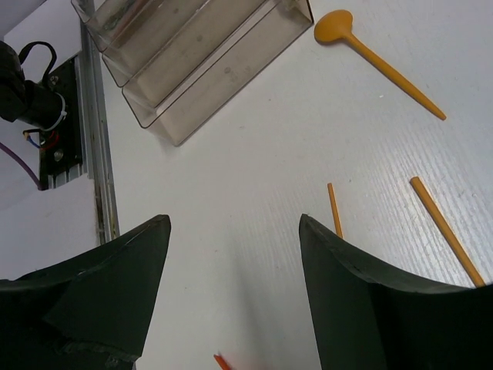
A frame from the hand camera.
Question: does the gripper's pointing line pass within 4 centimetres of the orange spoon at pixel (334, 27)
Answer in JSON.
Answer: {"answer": false}

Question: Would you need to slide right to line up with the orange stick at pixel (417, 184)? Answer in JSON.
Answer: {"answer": true}

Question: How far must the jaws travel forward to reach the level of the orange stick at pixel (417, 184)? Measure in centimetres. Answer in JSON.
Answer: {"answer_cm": 8.9}

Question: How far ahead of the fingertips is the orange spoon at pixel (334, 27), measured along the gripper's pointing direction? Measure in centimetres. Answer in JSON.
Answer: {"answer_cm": 26.2}

